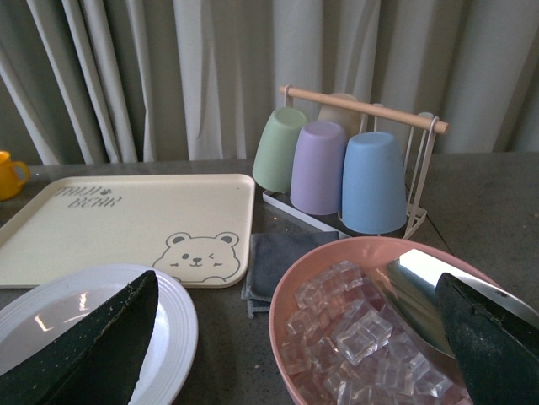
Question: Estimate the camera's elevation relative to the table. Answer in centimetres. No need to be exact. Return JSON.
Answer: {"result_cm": 30}

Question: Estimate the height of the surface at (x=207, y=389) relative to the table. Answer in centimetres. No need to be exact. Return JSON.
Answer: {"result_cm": 0}

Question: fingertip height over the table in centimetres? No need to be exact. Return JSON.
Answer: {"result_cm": 23}

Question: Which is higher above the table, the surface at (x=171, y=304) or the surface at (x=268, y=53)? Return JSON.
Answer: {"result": "surface at (x=268, y=53)"}

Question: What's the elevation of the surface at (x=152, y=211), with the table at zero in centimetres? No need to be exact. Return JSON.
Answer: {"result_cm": 0}

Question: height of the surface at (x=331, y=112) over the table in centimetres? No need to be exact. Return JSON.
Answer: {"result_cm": 14}

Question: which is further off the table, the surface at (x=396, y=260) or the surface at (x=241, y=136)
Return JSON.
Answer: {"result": "surface at (x=396, y=260)"}

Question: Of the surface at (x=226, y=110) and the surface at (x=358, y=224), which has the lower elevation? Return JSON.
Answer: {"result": "surface at (x=358, y=224)"}

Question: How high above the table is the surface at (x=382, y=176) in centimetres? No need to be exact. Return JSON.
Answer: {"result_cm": 12}

